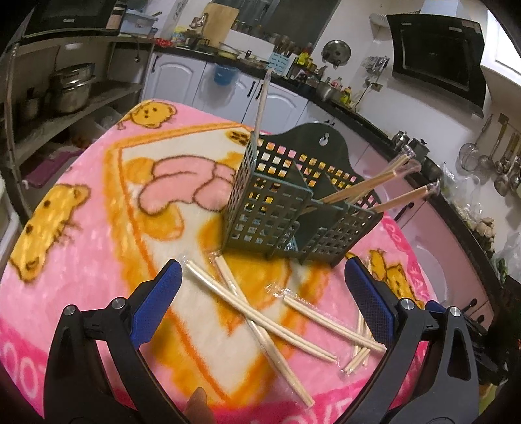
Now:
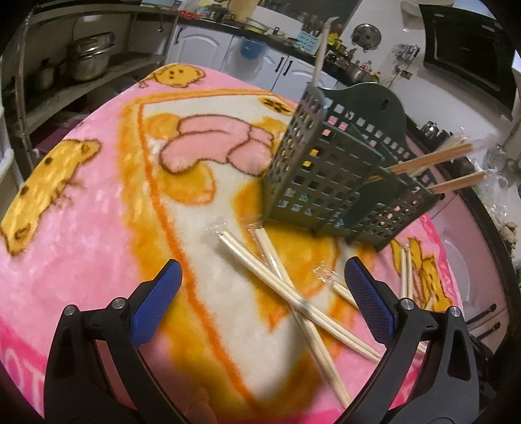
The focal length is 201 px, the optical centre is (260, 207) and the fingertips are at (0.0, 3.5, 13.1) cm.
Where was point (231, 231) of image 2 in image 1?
[195, 260]
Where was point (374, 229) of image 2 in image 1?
[323, 249]
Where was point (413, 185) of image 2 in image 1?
[351, 209]
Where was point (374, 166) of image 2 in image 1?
[307, 200]
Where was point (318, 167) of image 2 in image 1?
[258, 206]
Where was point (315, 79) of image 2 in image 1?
[257, 127]
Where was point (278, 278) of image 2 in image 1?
[234, 295]
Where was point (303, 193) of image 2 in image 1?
[250, 226]
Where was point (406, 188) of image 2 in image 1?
[344, 212]
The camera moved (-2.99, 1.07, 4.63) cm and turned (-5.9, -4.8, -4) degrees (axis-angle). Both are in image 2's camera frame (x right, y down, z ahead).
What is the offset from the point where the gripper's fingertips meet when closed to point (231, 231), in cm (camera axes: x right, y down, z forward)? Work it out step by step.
Match in image 1: (195, 260)
Lens distortion: too large to triangulate
Estimated depth ≈ 16.7 cm
Right of the camera = (x - centre x) · depth / focal length = (231 - 260) · 16.7 / 201 = -2.4 cm
Down from the camera = (y - centre y) · depth / focal length = (231 - 207) · 16.7 / 201 = 2.0 cm
Offset = (right, down, depth) - fingertips = (-2.4, 2.0, 16.7) - (0.0, 3.5, 13.1) = (-2.4, -1.5, 3.6) cm
Would closing now pinch that exact spot? no
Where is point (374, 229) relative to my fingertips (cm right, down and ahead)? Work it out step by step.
Match in image 1: (323, 249)
Lens distortion: too large to triangulate
Estimated depth ≈ 21.0 cm
Right of the camera ≈ 13.5 cm
Down from the camera ≈ 2.6 cm
Offset = (right, down, depth) - fingertips = (13.5, 2.6, 21.0) - (0.0, 3.5, 13.1) = (13.5, -0.9, 7.9) cm
Would closing now pinch that exact spot? no
